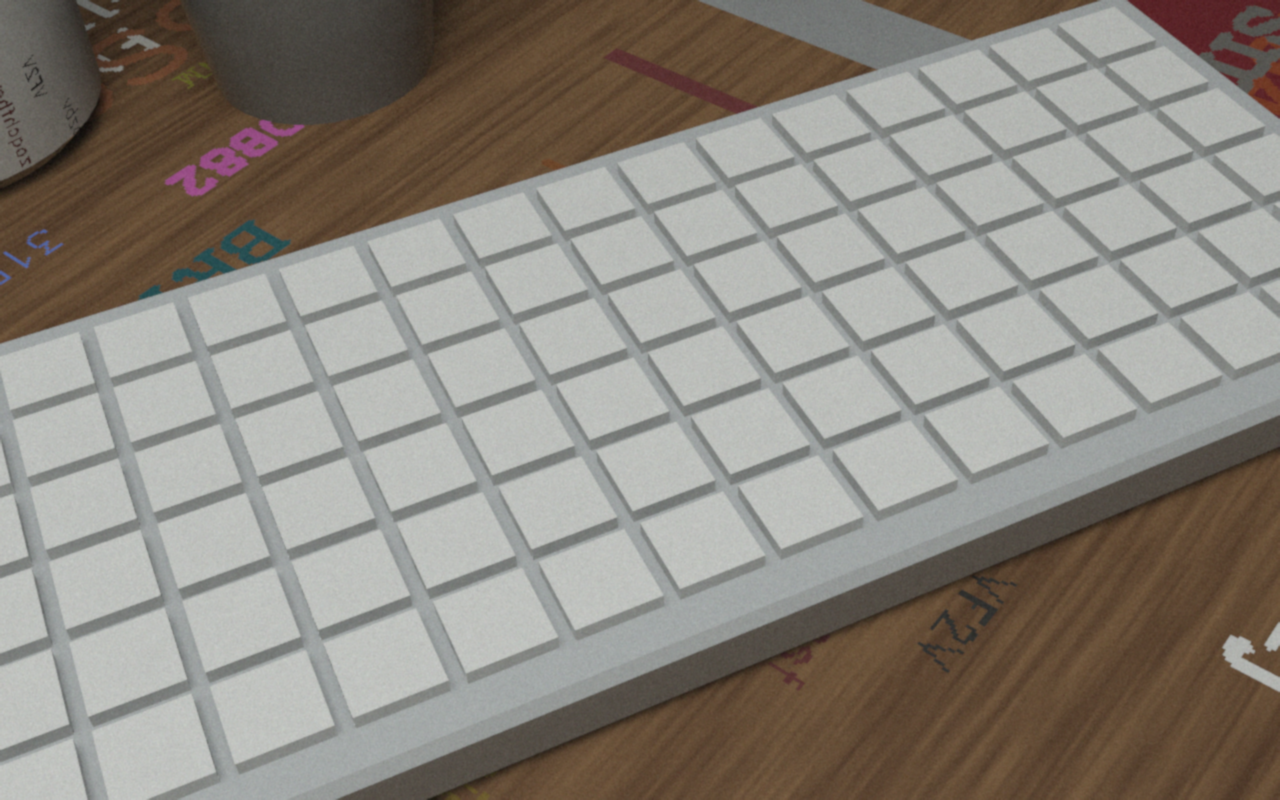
How far does the camera sit from the keyboard @ column 628, row 421? 29.6 cm.
what depth is the point at column 385, row 283 at 33.1 cm.
The point at column 1211, row 228 is how far from the camera? 32.7 cm.
nearer the camera? the point at column 420, row 755 or the point at column 83, row 7 The point at column 420, row 755.
For this image, determine the depth of the point at column 447, row 383. 30.5 cm.
Kindly provide the distance between the keyboard @ column 628, row 421 and the point at column 447, row 383. 3.6 cm.
Compute the depth of the point at column 1255, row 89 in camera coordinates. 38.8 cm.
